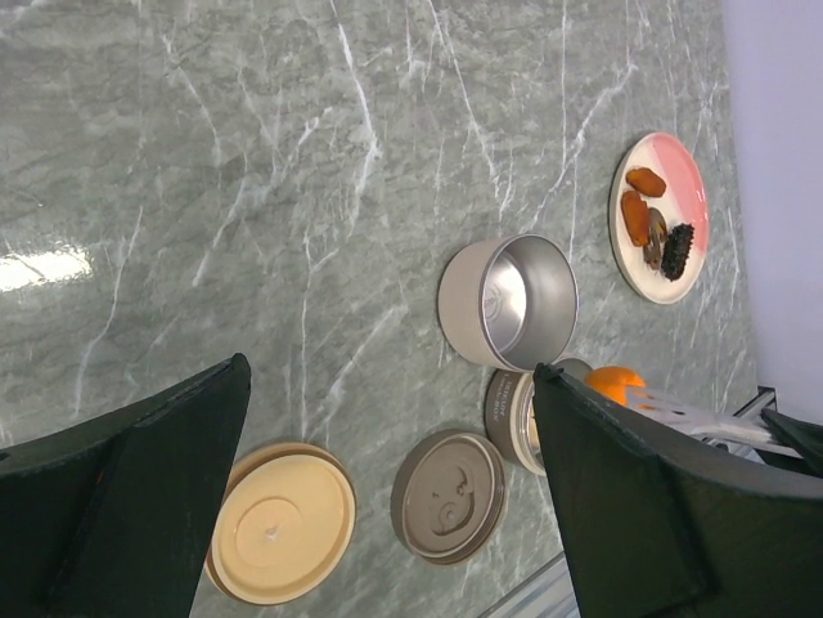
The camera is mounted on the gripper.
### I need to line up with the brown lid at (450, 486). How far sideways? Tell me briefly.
41 millimetres right, approximately.

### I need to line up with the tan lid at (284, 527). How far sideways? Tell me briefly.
Roughly 84 millimetres left for the tan lid at (284, 527).

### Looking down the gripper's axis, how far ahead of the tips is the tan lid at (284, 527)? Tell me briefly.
27 millimetres.

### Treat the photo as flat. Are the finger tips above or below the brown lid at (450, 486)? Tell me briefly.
In the photo, the finger tips are above the brown lid at (450, 486).

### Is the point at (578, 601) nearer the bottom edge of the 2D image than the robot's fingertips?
Yes.

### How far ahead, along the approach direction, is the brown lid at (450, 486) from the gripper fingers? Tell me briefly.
Approximately 86 millimetres.

